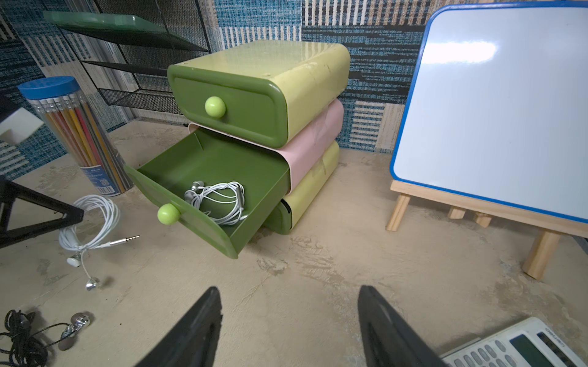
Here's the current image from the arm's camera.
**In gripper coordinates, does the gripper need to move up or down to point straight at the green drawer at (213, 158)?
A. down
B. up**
A

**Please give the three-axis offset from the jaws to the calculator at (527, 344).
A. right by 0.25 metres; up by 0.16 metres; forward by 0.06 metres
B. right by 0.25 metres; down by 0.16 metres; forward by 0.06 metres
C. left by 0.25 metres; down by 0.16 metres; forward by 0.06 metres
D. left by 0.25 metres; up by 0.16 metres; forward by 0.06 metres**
B

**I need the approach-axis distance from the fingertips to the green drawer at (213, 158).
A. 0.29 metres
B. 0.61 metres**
A

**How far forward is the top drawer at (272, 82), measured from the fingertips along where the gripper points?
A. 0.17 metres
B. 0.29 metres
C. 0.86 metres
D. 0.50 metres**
A

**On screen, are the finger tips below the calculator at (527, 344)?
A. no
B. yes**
A

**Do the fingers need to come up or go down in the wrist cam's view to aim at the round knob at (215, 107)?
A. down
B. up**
B

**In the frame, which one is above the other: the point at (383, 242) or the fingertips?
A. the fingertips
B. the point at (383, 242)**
B

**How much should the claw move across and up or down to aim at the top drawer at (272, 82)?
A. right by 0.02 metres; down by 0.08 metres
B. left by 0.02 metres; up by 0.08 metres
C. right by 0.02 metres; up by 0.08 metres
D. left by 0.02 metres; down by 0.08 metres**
B

